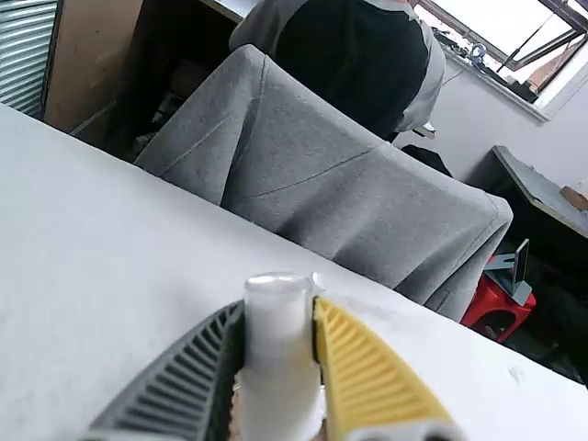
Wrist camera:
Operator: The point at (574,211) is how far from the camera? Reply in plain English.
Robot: Somewhere near 168 cm.
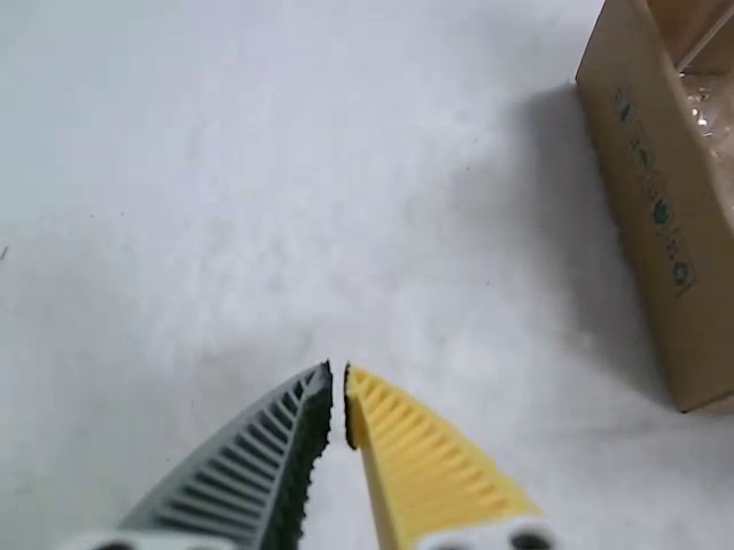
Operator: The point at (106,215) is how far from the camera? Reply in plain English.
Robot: Somewhere near 22 cm.
